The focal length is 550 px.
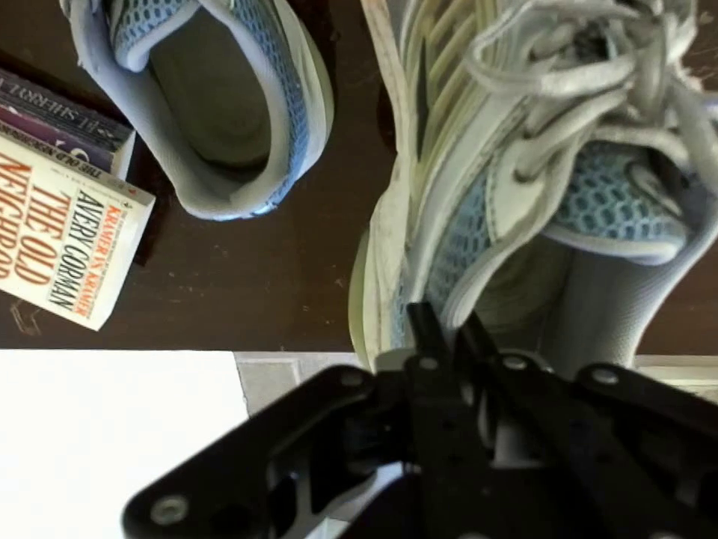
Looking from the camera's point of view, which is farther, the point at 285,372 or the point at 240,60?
the point at 285,372

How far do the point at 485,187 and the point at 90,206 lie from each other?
0.256 metres

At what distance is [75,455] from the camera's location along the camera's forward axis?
35.72 inches

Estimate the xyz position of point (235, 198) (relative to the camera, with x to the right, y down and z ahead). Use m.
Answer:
(-0.057, -0.033, 0.251)

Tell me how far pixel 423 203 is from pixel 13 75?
283 millimetres

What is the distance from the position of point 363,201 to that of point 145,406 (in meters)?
0.954

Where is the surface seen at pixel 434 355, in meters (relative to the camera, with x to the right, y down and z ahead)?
(0.018, 0.021, 0.133)

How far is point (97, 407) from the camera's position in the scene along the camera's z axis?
97.2 cm

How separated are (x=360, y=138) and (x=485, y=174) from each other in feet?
0.642

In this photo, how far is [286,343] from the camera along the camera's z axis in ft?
1.411

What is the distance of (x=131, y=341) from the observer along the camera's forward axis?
440mm

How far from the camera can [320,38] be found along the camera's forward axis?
0.302 m

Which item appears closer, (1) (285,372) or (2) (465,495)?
(2) (465,495)

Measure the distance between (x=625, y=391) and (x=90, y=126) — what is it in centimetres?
31.7

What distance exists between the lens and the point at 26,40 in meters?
0.313

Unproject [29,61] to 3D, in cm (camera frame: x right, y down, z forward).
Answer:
(-19.4, -12.3, 32.0)

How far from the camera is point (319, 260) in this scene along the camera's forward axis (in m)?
0.384

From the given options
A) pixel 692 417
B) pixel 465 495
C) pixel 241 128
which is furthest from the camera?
pixel 241 128

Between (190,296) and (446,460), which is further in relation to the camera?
(190,296)

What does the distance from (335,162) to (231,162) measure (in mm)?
73

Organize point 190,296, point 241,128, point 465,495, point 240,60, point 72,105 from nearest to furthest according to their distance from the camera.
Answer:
point 465,495, point 240,60, point 241,128, point 72,105, point 190,296

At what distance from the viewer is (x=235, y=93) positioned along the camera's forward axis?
0.921 ft

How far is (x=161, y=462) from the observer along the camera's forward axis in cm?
118.1
